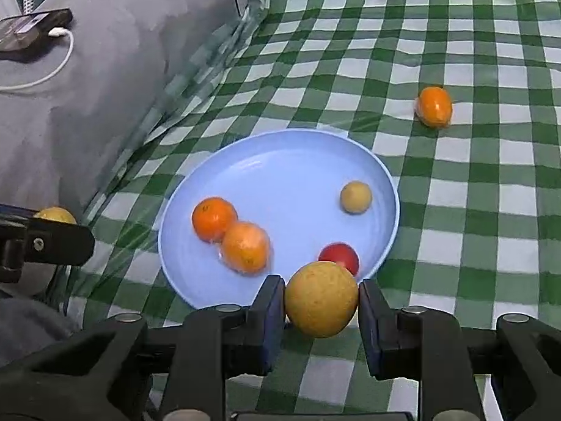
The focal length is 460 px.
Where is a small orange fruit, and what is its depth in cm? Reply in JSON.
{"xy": [216, 214], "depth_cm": 36.6}
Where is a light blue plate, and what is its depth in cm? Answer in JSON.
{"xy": [283, 181], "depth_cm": 41.4}
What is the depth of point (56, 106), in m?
0.372
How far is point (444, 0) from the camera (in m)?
0.589
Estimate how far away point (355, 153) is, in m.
0.403
